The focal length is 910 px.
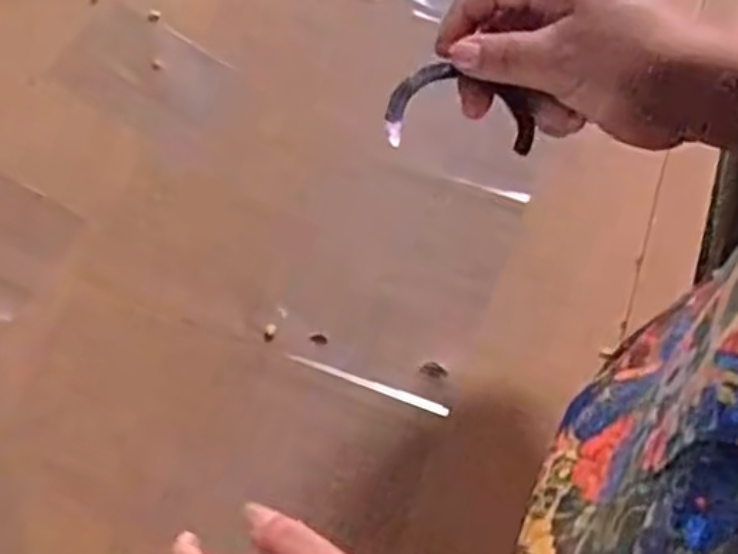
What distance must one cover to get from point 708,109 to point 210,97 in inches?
11.64

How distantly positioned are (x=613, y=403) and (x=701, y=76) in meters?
0.134

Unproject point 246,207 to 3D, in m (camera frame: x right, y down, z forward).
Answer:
(-0.069, -0.039, 0.520)

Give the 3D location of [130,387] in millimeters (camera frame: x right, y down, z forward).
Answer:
(-127, 59, 493)

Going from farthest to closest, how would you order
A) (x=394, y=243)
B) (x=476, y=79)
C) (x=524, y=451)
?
(x=394, y=243) → (x=524, y=451) → (x=476, y=79)

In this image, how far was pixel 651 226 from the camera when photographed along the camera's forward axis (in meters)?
0.481

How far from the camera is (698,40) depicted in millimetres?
353

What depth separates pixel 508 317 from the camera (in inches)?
19.30

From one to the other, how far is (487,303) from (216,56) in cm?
22.3

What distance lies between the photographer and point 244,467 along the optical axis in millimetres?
470

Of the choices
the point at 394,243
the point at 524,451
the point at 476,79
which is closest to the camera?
the point at 476,79

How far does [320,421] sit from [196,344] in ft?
0.265

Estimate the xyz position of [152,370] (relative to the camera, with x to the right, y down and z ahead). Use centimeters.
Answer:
(-11.6, 5.0, 49.5)

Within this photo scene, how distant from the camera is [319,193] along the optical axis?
20.34 inches

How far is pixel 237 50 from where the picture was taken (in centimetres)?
55.4

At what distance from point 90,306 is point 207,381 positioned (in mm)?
81

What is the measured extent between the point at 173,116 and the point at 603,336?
0.277 metres

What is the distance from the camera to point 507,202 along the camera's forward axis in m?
0.500

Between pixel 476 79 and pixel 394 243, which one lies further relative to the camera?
pixel 394 243

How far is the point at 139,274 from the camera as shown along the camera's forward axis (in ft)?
1.684

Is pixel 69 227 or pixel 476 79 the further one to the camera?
pixel 69 227

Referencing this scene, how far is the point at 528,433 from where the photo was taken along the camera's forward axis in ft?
1.518
